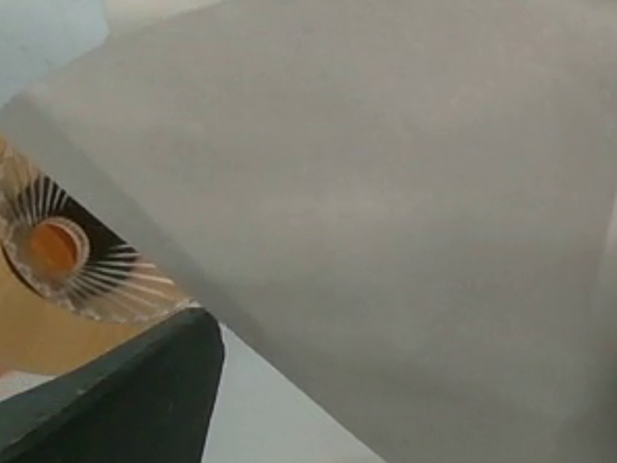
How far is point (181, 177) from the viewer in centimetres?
11.5

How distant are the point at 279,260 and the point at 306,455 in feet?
1.617

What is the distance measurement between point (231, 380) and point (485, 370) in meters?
0.462

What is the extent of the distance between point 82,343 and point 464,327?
0.283 meters

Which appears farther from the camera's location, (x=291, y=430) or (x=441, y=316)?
(x=291, y=430)

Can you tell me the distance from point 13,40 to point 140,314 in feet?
0.807

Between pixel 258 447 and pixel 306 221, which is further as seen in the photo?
pixel 258 447

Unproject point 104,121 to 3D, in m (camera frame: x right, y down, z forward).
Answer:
(-0.026, -0.015, 0.113)

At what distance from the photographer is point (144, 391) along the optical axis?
0.388ft

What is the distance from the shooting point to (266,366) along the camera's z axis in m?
0.587

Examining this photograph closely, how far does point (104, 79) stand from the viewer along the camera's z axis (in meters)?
0.111

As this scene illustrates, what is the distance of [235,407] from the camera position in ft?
1.850

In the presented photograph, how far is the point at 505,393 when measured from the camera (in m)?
0.119

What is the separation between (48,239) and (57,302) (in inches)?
1.47

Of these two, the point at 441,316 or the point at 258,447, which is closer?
the point at 441,316

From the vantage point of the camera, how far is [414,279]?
0.114 m

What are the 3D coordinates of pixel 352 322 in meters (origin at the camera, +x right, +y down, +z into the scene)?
(0.007, 0.013, 0.119)

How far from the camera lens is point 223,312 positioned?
0.415ft

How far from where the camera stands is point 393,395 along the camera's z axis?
0.405 ft

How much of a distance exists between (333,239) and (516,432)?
42mm

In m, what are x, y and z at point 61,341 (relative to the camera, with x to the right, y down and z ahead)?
(-0.103, 0.047, 0.367)
